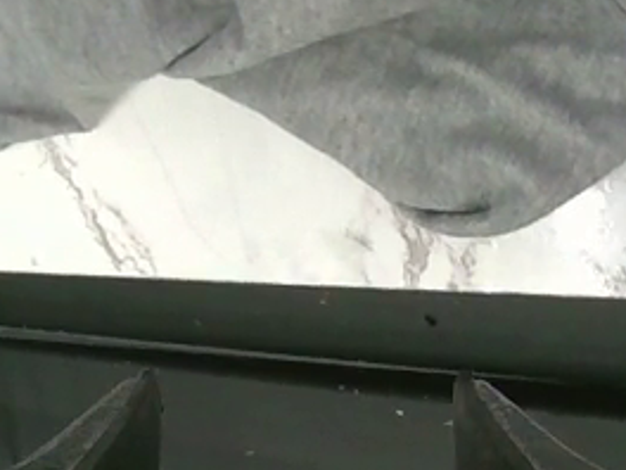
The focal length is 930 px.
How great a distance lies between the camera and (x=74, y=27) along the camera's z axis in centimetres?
31.7

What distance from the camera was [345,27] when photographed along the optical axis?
254 mm

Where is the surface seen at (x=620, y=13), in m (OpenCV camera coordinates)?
(0.078, -0.056, 0.237)

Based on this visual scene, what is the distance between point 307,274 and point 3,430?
229mm

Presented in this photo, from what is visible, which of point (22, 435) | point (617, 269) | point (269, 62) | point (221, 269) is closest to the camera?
point (617, 269)

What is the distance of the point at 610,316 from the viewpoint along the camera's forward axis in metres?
0.286

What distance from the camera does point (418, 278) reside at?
1.008 ft

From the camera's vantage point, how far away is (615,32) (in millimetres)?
237

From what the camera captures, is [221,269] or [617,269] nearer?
[617,269]

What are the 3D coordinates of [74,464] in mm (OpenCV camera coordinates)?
(-27, 26, 105)

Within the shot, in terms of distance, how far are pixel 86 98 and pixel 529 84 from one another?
16.7 centimetres

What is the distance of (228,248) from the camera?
13.80 inches

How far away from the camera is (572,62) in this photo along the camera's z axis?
0.243m

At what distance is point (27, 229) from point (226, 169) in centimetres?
12.6

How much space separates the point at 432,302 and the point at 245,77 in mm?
102

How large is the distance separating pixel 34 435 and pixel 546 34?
0.330 meters

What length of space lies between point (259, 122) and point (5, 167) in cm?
14.6

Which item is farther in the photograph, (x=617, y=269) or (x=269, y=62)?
(x=269, y=62)

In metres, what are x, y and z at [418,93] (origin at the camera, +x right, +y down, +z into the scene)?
(0.030, -0.040, 0.267)

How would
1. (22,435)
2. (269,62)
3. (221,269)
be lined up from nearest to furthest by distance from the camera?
(269,62)
(221,269)
(22,435)

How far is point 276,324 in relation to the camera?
0.371 metres

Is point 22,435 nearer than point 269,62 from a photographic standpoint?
No

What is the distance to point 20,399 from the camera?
0.459 metres
